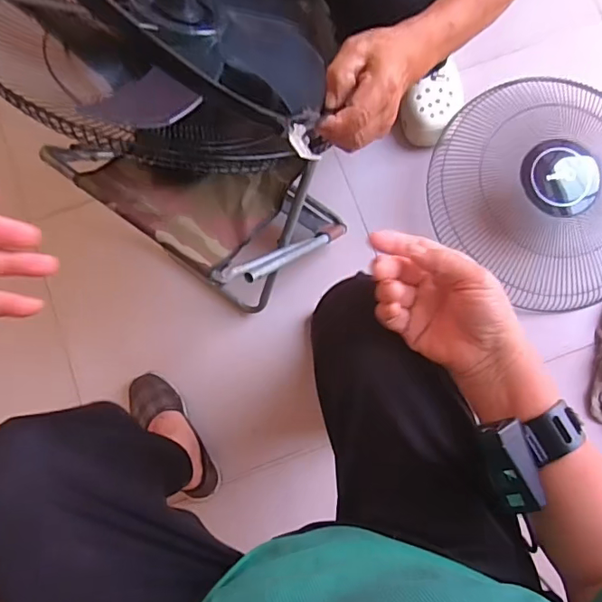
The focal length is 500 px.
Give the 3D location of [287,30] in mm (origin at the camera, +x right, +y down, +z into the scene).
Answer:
(-6, -290, 618)

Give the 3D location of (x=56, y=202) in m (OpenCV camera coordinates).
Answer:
(-0.473, -0.179, 1.121)

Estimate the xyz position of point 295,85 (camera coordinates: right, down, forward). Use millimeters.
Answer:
(1, -242, 640)

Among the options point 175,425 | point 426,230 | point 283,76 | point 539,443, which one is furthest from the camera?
point 426,230

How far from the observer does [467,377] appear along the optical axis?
1.254 ft

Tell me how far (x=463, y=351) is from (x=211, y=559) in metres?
0.299

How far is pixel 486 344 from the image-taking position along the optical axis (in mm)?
368

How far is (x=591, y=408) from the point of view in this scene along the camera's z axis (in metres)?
0.784

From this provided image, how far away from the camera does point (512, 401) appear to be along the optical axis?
36.3 cm

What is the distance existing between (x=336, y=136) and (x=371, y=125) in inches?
1.40

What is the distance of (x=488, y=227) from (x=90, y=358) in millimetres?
757

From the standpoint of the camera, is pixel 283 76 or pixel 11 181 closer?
pixel 283 76

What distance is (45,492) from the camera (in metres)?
0.437

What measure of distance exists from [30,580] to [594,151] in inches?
38.51

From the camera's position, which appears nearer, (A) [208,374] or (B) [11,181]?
(A) [208,374]

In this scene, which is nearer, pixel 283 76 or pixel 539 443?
pixel 539 443

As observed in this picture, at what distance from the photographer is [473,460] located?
14.69 inches

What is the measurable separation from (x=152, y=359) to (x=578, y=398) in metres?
0.768

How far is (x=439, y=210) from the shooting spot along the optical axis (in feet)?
2.930

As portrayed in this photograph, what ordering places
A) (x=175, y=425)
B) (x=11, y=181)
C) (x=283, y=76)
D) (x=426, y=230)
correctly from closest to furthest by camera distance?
(x=283, y=76)
(x=175, y=425)
(x=426, y=230)
(x=11, y=181)

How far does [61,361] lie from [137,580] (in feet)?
2.031

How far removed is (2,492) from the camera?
43.1 cm

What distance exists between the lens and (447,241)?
0.886 meters
